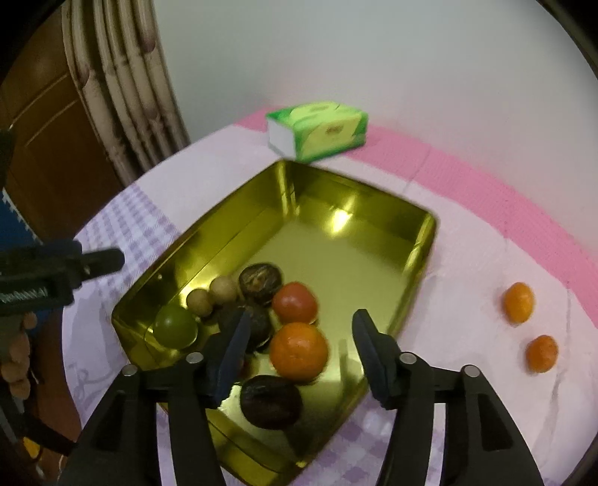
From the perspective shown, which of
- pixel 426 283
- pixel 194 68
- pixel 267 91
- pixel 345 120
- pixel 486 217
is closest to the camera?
pixel 426 283

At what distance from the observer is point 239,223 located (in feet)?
0.754

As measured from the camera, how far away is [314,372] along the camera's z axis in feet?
0.427

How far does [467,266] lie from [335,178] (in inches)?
6.53

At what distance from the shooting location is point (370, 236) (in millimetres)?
221

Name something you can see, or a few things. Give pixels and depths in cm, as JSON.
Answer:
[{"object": "gold tin tray", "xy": [422, 239], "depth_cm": 19.2}, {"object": "orange tangerine", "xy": [299, 349], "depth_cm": 13.2}, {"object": "red-orange fruit", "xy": [295, 303], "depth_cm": 15.8}, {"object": "green fruit", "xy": [175, 327], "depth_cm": 14.7}, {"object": "green tissue box", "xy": [318, 131], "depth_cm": 28.2}]

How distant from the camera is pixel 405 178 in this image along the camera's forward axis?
0.934ft

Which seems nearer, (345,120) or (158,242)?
(158,242)

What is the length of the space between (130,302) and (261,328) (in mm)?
111

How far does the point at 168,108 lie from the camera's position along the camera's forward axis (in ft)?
2.571

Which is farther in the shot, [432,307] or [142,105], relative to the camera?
[142,105]

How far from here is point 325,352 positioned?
135 millimetres

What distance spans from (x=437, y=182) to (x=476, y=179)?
0.314 feet

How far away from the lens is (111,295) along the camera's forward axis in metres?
0.198

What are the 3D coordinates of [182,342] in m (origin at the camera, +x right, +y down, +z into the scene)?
(-0.090, 0.067, 0.150)

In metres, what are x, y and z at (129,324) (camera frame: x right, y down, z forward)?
(-0.143, 0.059, 0.148)

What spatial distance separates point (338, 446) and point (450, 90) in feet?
1.547

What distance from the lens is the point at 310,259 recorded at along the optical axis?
8.29 inches
